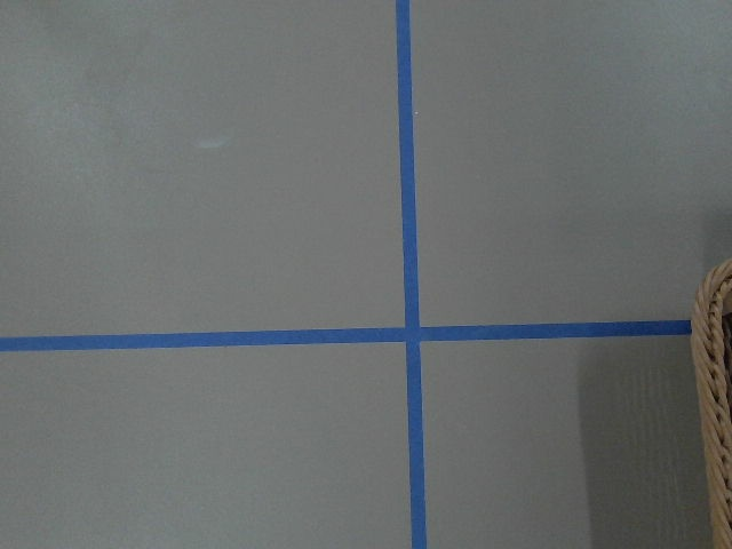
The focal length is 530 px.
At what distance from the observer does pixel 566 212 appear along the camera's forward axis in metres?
0.411

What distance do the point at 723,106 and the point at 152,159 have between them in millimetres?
457

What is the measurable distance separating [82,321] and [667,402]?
445mm

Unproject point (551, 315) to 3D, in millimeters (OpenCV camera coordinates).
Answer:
(140, 29, 400)

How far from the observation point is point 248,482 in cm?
39.7

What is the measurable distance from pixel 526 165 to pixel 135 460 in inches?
14.84

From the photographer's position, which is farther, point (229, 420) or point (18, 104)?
point (18, 104)

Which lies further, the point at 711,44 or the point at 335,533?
the point at 711,44

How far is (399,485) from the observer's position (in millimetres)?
391

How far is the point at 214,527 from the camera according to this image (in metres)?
0.394

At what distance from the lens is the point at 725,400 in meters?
0.298

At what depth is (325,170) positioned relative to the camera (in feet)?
1.389

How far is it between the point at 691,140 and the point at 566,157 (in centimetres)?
9.8

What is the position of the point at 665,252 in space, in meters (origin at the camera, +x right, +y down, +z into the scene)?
(0.227, -0.019, 0.402)

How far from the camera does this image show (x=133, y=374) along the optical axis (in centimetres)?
41.0

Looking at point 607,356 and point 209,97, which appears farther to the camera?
point 209,97

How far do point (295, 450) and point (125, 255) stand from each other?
20.3cm

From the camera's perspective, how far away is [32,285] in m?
0.422

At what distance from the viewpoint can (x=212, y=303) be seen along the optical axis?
1.359ft

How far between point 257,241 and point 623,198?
0.287 m

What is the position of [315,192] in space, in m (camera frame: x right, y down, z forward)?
(-0.040, -0.067, 0.422)
